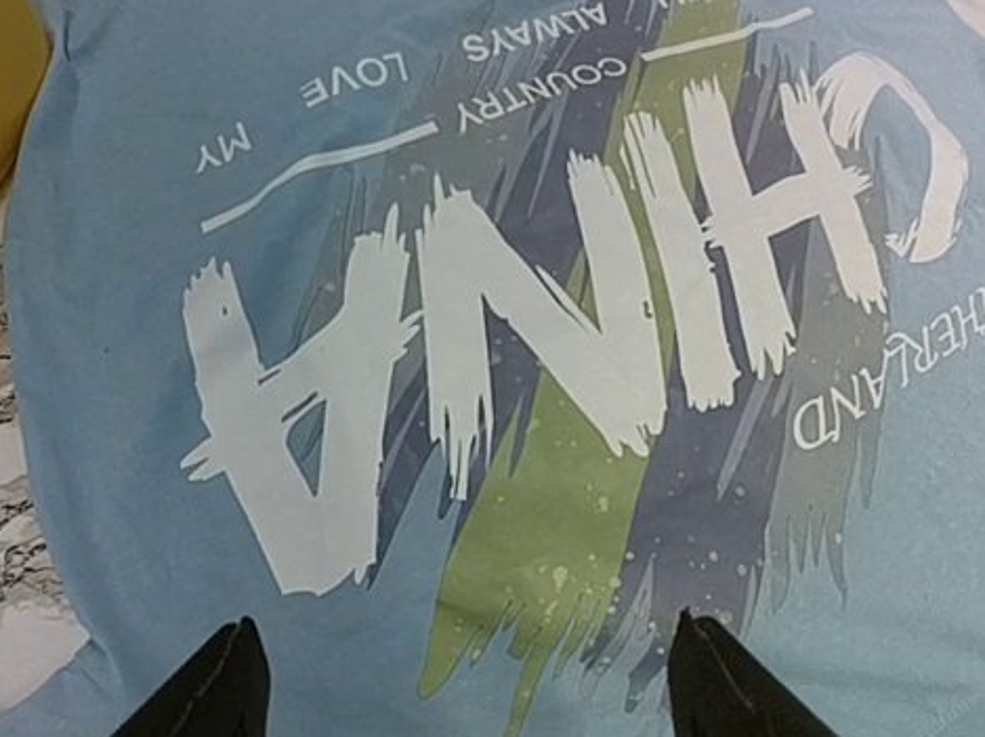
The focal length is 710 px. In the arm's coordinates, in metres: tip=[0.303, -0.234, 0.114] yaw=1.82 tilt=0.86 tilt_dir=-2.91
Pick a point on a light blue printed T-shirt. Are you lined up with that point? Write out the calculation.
Light blue printed T-shirt: pixel (545, 248)
Where the gripper would land if lowered straight down: (463, 630)
Gap right in the image ≈ 0.028 m
Gap up in the image ≈ 0.122 m
Image right, in the arm's axes = (cos(yaw), sin(yaw)) = (cos(1.82), sin(1.82)) = (-0.247, 0.969)
Image up, in the arm's axes = (-sin(yaw), cos(yaw)) = (-0.969, -0.247)
Move = gap right × image right + gap up × image up = 0.028 × (-0.247, 0.969) + 0.122 × (-0.969, -0.247) = (-0.125, -0.003) m
Goal = tip + move = (0.303, -0.234) + (-0.125, -0.003) = (0.178, -0.237) m
Length of the move = √((-0.125)² + (-0.003)²) = 0.125 m
Lined up (within 0.02 m)? 0.125 ≥ 0.02, so no
